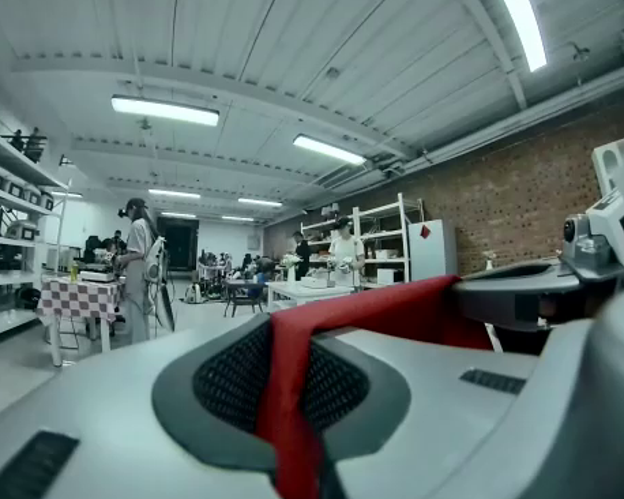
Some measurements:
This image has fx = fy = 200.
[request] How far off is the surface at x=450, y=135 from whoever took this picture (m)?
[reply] 2.971
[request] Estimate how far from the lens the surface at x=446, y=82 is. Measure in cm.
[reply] 180.7
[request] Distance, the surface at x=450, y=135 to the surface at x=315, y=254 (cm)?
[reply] 379.8
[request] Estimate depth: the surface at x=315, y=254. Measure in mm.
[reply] 5269
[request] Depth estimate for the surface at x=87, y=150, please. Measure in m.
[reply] 1.979
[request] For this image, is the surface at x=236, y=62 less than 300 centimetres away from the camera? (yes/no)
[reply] Yes.
